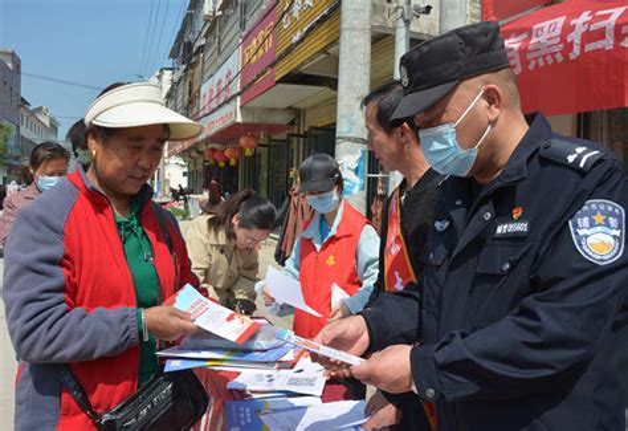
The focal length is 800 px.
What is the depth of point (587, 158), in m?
1.424
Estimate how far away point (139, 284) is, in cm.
176.2
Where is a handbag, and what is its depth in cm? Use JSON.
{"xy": [151, 397], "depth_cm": 171.7}
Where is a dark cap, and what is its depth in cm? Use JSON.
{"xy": [447, 65], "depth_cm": 154.0}
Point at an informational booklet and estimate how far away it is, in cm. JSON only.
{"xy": [229, 353], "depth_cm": 171.8}
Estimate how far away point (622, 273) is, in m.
1.373
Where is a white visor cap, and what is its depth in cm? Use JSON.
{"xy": [138, 112], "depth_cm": 176.5}
